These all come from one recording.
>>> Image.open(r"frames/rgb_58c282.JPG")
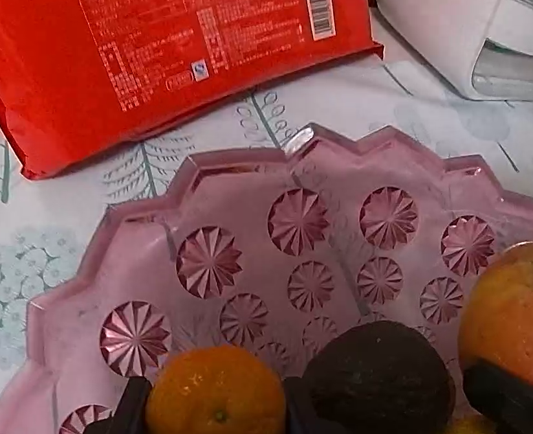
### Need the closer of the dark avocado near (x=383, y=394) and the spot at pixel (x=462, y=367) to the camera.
the dark avocado near (x=383, y=394)

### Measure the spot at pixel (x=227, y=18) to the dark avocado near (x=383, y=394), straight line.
21.5 cm

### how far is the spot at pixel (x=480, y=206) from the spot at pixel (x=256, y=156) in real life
10.8 cm

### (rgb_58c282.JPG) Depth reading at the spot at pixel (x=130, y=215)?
13.9 cm

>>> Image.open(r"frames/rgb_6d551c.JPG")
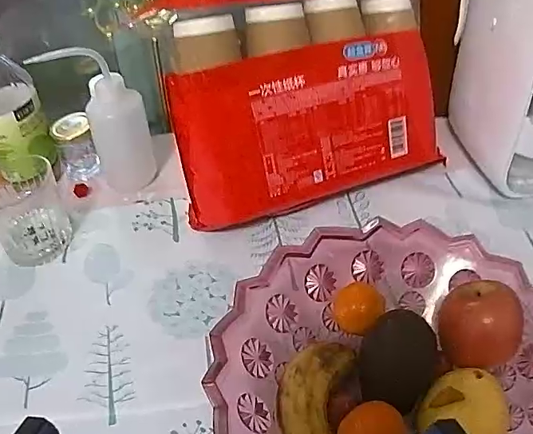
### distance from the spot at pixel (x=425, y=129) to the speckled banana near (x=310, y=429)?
36.0 cm

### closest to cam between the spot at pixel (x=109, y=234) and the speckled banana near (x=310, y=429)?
the speckled banana near (x=310, y=429)

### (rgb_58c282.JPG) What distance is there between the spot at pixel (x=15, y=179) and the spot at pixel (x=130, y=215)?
15.6 cm

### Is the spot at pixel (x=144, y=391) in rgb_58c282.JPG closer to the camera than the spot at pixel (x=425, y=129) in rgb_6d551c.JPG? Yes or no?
yes

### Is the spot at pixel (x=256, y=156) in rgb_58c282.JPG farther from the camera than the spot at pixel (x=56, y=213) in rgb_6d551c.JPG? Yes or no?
no

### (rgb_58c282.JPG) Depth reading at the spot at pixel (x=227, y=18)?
22.2 cm

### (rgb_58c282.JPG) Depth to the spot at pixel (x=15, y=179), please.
23.4 cm

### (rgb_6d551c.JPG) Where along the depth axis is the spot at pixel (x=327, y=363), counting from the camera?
33.3 cm

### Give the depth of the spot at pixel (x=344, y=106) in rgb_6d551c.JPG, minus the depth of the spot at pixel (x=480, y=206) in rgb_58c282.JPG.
29.1 cm

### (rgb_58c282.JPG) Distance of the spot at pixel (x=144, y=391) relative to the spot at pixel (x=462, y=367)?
11.6 cm

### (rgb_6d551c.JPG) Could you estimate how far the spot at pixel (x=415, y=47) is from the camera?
47.6 cm

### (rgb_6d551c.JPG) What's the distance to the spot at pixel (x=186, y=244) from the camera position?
47.8 cm

